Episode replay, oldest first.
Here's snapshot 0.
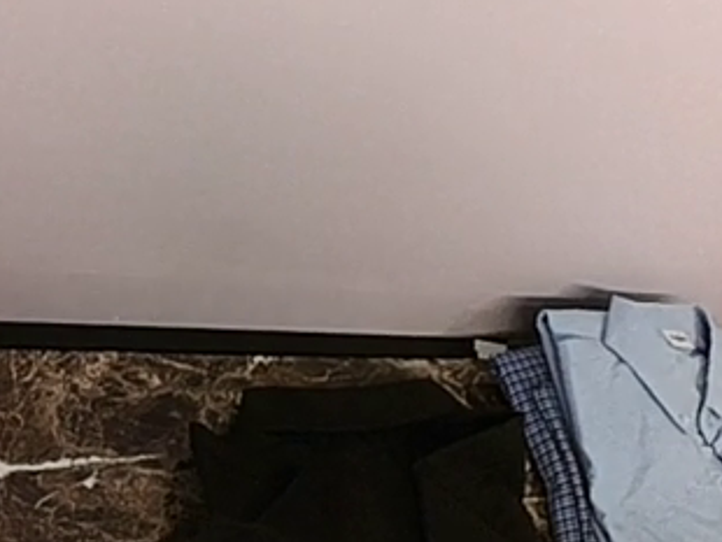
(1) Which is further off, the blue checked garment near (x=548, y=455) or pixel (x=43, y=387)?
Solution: My answer is the blue checked garment near (x=548, y=455).
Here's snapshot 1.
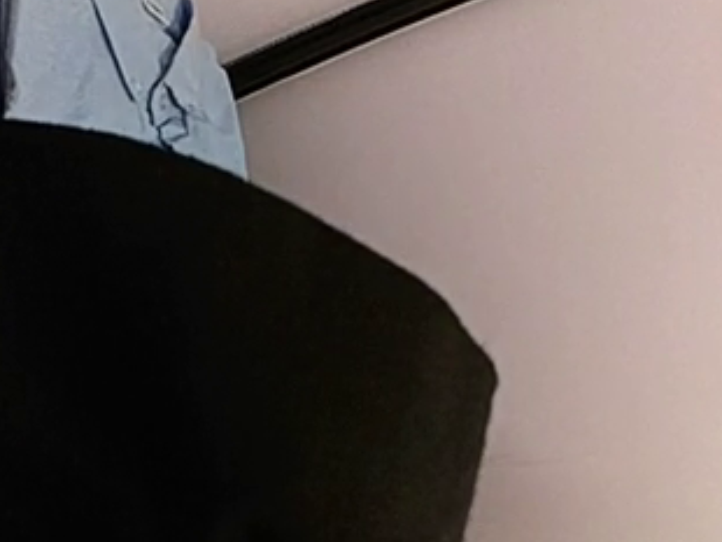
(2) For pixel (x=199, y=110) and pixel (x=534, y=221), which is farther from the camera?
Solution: Pixel (x=534, y=221) is the farther one.
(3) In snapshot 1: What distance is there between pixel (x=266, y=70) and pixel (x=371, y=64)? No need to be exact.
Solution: Close to 4 in.
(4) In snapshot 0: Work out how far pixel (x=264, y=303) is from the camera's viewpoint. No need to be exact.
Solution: Approximately 22 in.
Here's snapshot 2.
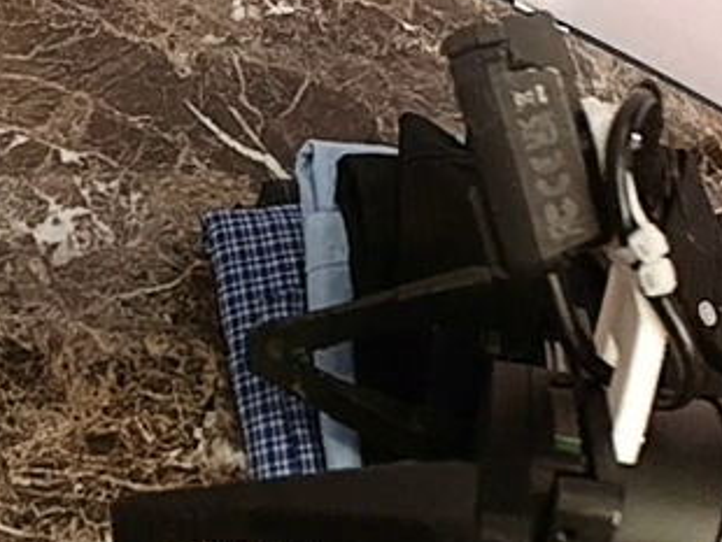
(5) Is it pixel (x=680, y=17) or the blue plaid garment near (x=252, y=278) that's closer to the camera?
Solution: Closer: the blue plaid garment near (x=252, y=278)
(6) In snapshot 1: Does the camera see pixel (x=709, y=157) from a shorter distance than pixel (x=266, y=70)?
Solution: Yes.
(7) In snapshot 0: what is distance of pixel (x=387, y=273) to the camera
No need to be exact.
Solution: That's 23 in.
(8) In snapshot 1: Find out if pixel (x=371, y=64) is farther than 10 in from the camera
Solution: Yes.
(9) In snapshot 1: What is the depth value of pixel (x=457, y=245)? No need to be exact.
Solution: Close to 31 in.
